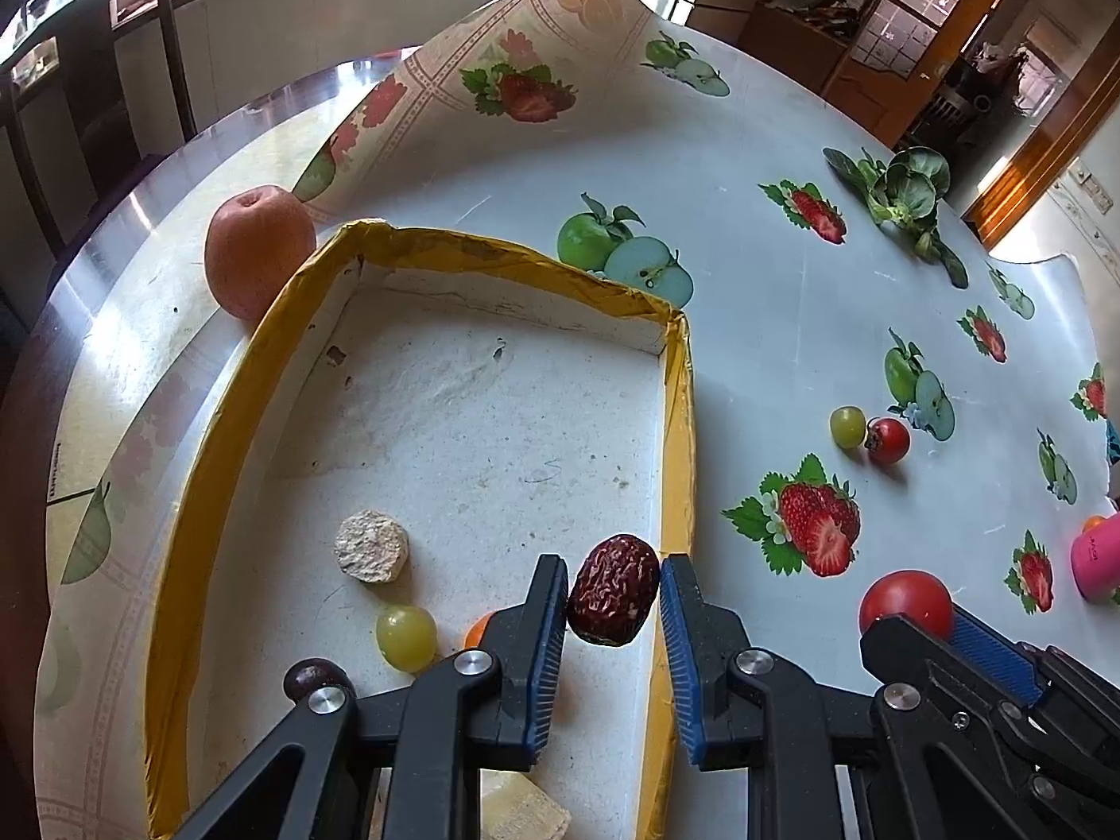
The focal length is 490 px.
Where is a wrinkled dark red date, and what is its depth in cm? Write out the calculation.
Position in the image: (616, 586)
Endpoints: (593, 643), (635, 536)
Apparent span = sqrt((635 - 593)**2 + (643 - 536)**2) = 115 px
Real span ~ 2.9 cm
Distance = focal length * real span / apparent span = 490 * 2.9 / 115 = 12.4 cm
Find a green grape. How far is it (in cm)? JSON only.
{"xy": [404, 629], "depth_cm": 15.8}
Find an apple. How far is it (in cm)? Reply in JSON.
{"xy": [262, 238], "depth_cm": 18.4}
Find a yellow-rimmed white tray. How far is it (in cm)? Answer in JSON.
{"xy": [497, 396], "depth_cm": 23.5}
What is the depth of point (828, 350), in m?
0.318
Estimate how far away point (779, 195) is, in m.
0.349
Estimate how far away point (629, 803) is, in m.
0.163
